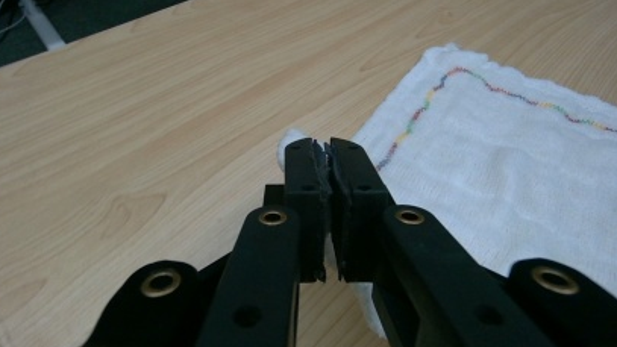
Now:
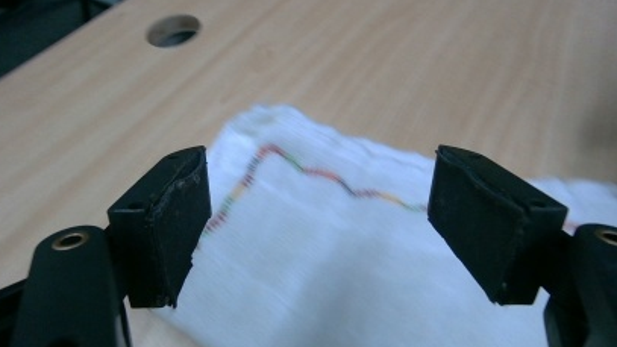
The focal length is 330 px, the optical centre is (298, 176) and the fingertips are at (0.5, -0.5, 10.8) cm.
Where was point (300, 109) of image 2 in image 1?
[485, 54]
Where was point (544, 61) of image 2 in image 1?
out of view
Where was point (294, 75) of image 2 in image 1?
[475, 31]
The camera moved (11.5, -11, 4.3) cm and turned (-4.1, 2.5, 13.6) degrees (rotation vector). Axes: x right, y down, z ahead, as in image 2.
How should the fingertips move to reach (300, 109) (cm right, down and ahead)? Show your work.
Match in image 1: (485, 54)
Lens distortion: small
With the camera's turn undone = (485, 54) rotated by (4.1, -2.5, -13.6) degrees = (436, -10)
Shift in x = 436 - 300 = 136 px
Pixels from centre = 436 - 298 = 138 px
Depth = (focal length · move right - pixels from centre · move ahead) / shift = (330 · 11.5 - 138 · 4.3) / 136 = (3795 - 593.4) / 136 = 3201.6 / 136 = 23.5 cm
Right of the camera = (x - centre x) · depth / focal length = (300 - 298) · 23.5 / 330 = 0.1 cm
Down from the camera = (y - centre y) · depth / focal length = (109 - 176) · 23.5 / 330 = -4.8 cm
Offset = (right, down, depth) - fingertips = (0.1, -4.8, 23.5) - (0.5, -0.5, 10.8) = (-0.4, -4.3, 12.7) cm
Between the fingers? no
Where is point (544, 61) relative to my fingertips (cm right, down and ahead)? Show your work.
Match in image 1: out of view, so can't triangulate
Estimated depth ≈ 24.4 cm
Right of the camera ≈ 18.4 cm
Down from the camera ≈ -8.6 cm
Offset = (right, down, depth) - fingertips = (18.4, -8.6, 24.4) - (0.5, -0.5, 10.8) = (17.9, -8.1, 13.6) cm
Between the fingers? no
